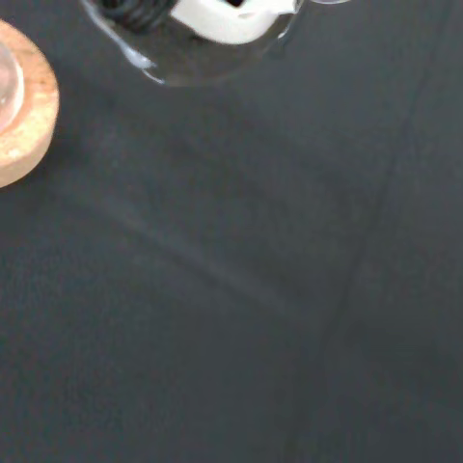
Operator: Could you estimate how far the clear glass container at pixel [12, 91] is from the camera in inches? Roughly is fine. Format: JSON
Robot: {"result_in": 10}
